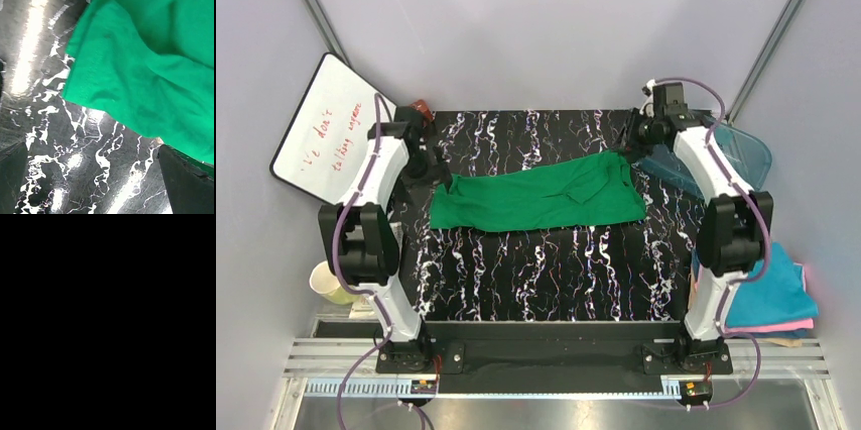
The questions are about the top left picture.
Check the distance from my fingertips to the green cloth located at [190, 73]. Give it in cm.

Approx. 13.9 cm

